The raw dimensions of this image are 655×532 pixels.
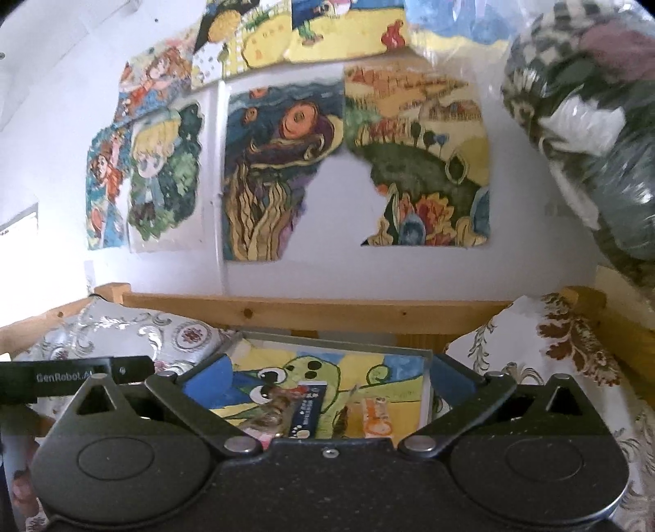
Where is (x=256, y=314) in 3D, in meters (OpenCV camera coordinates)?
(-0.140, 0.062, 0.559)

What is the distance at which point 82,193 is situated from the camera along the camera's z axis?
71.9 centimetres

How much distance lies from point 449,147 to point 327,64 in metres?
0.294

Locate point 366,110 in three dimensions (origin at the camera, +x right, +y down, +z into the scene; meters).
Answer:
(0.066, -0.322, 0.508)

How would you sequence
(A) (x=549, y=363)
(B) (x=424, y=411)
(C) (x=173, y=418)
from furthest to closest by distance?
(B) (x=424, y=411)
(A) (x=549, y=363)
(C) (x=173, y=418)

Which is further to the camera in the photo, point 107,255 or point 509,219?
point 107,255

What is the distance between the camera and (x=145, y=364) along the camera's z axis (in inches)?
6.99

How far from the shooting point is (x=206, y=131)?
0.584m

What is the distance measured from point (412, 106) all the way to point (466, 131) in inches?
4.30

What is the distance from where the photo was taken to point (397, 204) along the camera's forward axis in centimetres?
53.4

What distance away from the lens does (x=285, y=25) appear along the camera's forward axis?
0.487m

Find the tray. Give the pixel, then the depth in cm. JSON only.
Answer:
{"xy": [328, 346], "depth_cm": 51.7}

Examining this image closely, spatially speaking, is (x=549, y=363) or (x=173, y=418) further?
(x=549, y=363)

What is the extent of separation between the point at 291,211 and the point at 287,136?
152mm

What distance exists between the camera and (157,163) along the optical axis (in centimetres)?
62.7

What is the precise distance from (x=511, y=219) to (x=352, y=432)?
0.452 m

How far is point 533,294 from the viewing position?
49.8 centimetres

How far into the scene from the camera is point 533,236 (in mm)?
479
